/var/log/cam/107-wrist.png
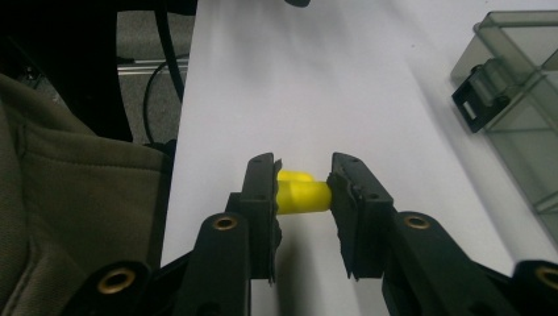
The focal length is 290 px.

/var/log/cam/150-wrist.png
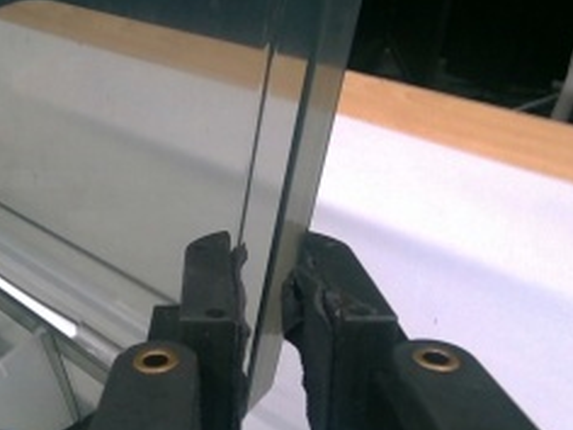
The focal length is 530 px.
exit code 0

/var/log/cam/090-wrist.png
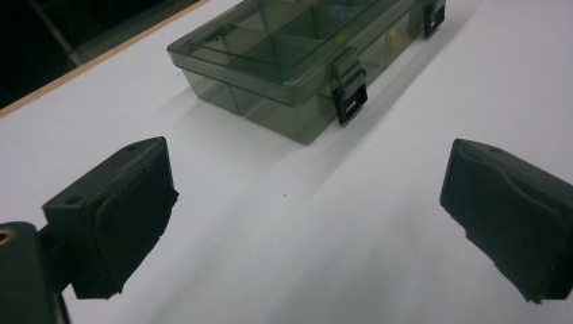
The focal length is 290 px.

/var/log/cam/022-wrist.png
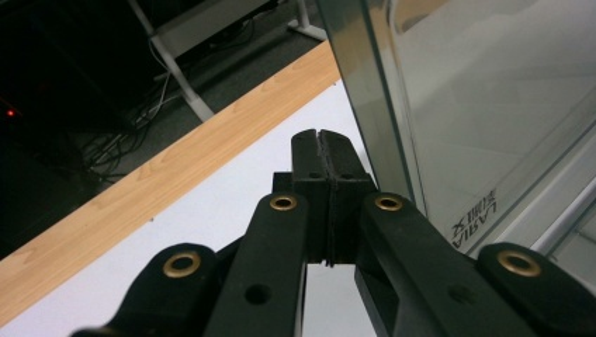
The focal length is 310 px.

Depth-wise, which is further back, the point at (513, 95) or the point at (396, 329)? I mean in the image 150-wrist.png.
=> It's the point at (513, 95).
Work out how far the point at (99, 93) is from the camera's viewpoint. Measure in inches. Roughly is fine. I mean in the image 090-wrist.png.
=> The depth is 12 inches.
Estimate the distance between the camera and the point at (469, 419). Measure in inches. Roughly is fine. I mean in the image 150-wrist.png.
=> Looks like 2 inches.
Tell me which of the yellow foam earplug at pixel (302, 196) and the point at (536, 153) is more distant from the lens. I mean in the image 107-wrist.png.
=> The point at (536, 153) is the more distant one.
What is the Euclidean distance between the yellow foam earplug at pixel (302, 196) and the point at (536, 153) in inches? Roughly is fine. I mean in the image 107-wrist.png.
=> Estimated: 5 inches.
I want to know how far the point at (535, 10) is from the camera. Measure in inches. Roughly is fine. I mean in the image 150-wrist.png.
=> Somewhere near 64 inches.
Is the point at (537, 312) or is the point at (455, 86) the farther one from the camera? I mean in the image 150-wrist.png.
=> Farther: the point at (455, 86)
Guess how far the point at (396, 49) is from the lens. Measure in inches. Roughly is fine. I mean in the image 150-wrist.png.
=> Maybe 74 inches.
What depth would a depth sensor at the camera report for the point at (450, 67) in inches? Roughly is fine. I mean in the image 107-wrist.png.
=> Estimated at 8 inches.
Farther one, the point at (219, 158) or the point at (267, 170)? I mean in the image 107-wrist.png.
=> The point at (219, 158), it's more distant.
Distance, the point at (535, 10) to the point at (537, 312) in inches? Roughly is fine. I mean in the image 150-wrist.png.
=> Approximately 66 inches.
